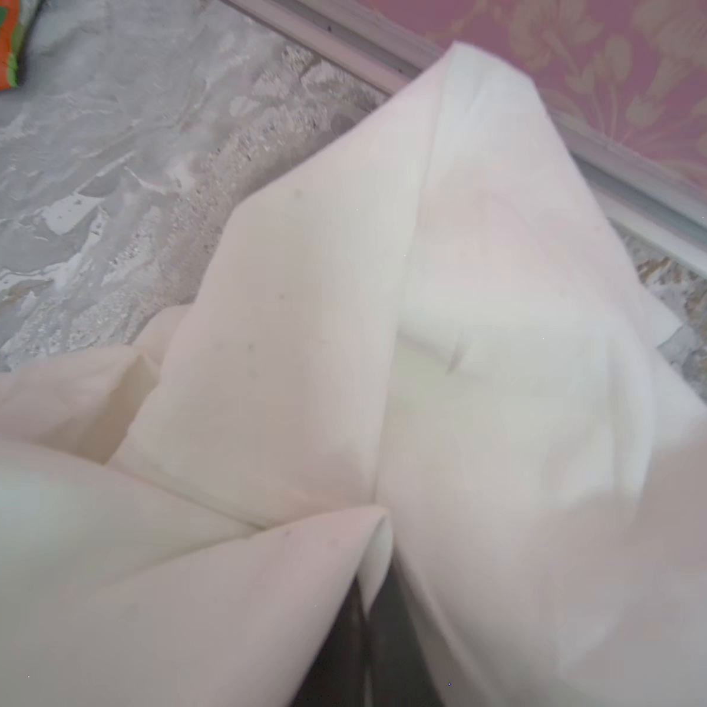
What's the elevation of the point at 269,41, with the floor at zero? 0.0 centimetres.
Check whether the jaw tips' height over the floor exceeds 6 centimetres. Yes.
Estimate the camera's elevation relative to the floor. 17.6 centimetres.
